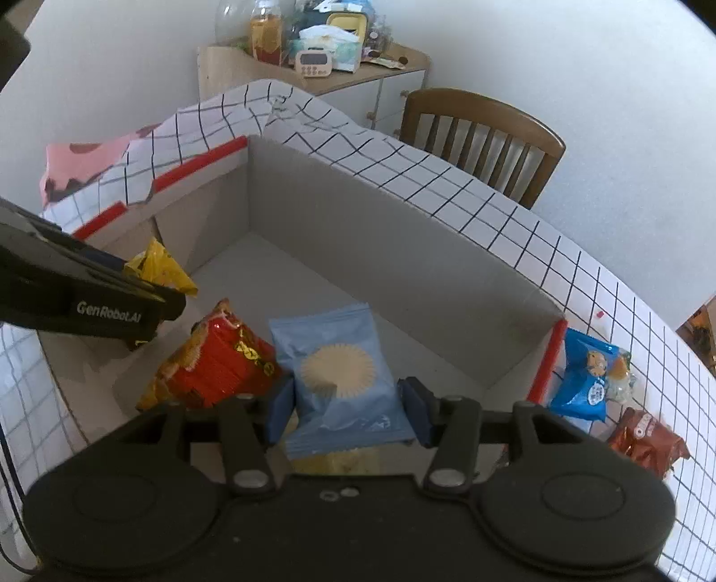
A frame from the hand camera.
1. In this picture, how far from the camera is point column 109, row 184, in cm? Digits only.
31.1
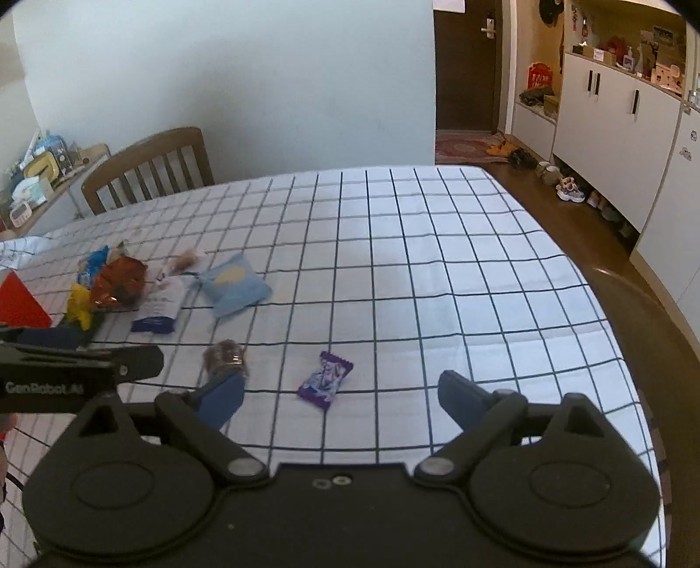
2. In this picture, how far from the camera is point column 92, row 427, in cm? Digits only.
6.3
